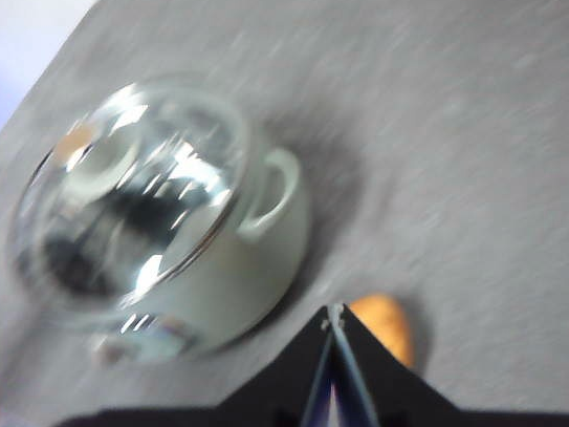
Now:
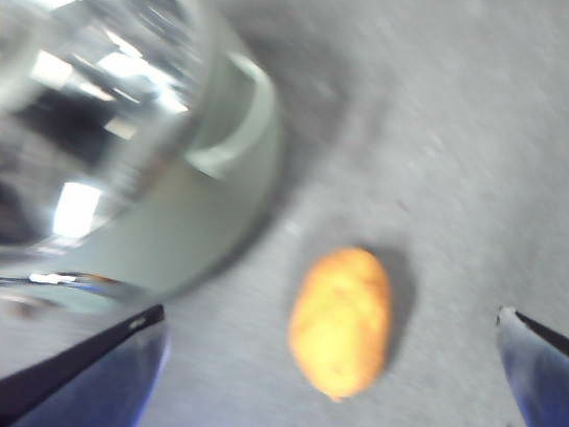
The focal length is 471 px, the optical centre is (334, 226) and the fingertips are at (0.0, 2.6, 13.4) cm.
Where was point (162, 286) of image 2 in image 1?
[220, 335]
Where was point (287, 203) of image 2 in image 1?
[316, 268]
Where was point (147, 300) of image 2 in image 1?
[201, 352]
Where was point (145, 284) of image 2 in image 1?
[207, 329]
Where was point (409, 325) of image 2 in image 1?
[428, 363]
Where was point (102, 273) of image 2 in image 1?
[175, 315]
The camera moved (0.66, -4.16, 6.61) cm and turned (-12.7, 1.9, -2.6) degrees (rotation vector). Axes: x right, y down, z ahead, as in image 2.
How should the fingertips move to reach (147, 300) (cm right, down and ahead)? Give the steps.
In image 1: (201, 352)
Lens distortion: small
Corrected for the turn = (201, 352) rotated by (12.7, -1.9, 2.6) degrees = (185, 239)
Parallax in y = 239 - 300 = -61 px
Pixels from centre = 239 - 226 = 13 px
Depth = (focal length · move down - pixels from centre · move ahead) / parallax = (471 · (-4.16) - 13 · 6.61) / (-61) = (-1959.36 - 85.93) / (-61) = -2045.29 / (-61) = 33.5 cm
Right of the camera = (x - centre x) · depth / focal length = (147 - 334) · 33.5 / 471 = -13.3 cm
Down from the camera = (y - centre y) · depth / focal length = (300 - 226) · 33.5 / 471 = 5.3 cm
From the fingertips = (right, down, depth) - fingertips = (-13.3, 5.3, 33.5) - (0.0, 2.6, 13.4) = (-13.3, 2.7, 20.1) cm
Between the fingers? no
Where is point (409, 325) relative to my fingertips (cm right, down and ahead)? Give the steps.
In image 1: (428, 363)
Lens distortion: small
Corrected for the turn = (428, 363) rotated by (12.7, -1.9, 2.6) degrees = (405, 258)
Parallax in y = 258 - 325 = -67 px
Pixels from centre = 258 - 226 = 32 px
Depth = (focal length · move down - pixels from centre · move ahead) / parallax = (471 · (-4.16) - 32 · 6.61) / (-67) = (-1959.36 - 211.52) / (-67) = -2170.88 / (-67) = 32.4 cm
Right of the camera = (x - centre x) · depth / focal length = (409 - 334) · 32.4 / 471 = 5.2 cm
Down from the camera = (y - centre y) · depth / focal length = (325 - 226) · 32.4 / 471 = 6.8 cm
From the fingertips = (right, down, depth) - fingertips = (5.2, 6.8, 32.4) - (0.0, 2.6, 13.4) = (5.2, 4.2, 19.0) cm
Between the fingers? no
